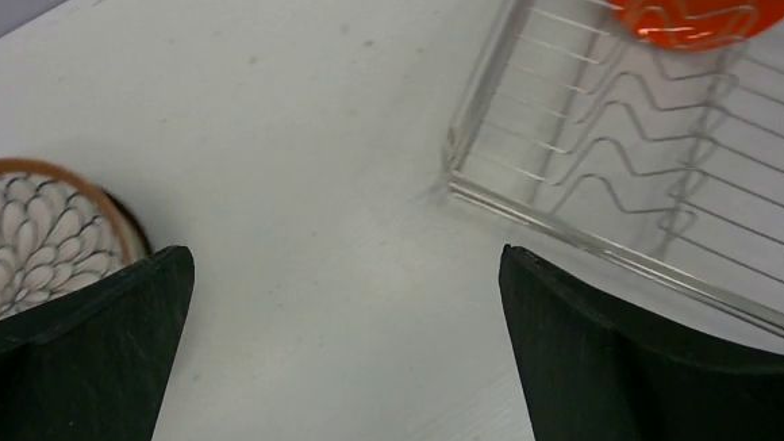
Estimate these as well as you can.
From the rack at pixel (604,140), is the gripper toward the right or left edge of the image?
left
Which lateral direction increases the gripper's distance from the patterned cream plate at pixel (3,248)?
right
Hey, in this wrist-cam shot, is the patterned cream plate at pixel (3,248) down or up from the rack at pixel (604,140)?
down
